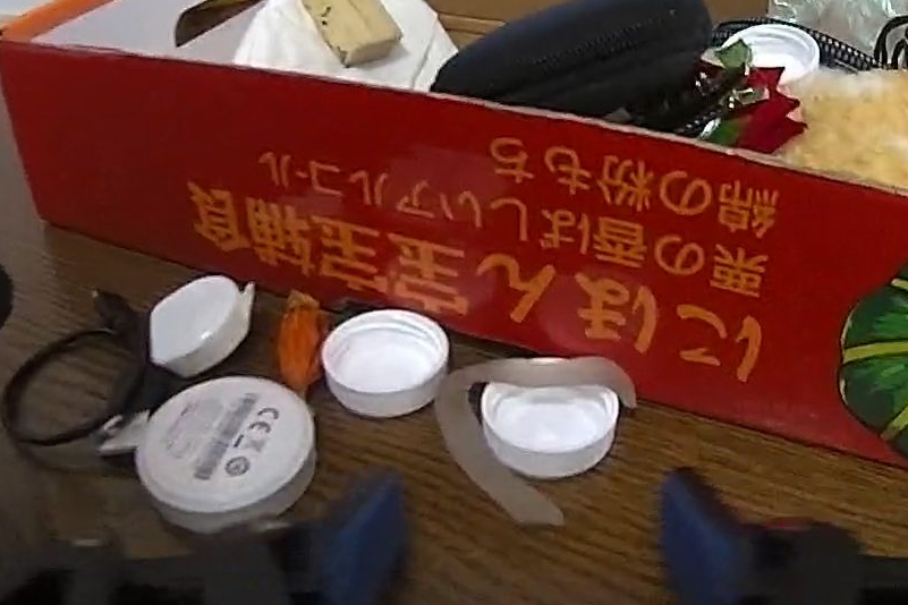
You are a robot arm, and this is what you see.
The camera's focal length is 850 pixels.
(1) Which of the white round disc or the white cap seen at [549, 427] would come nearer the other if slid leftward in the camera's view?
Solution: The white cap
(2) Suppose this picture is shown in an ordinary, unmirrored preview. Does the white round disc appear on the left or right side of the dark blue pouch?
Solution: Left
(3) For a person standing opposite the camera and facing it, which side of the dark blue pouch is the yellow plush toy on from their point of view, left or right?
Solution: Left
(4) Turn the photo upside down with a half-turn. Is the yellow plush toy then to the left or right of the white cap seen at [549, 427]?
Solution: Left
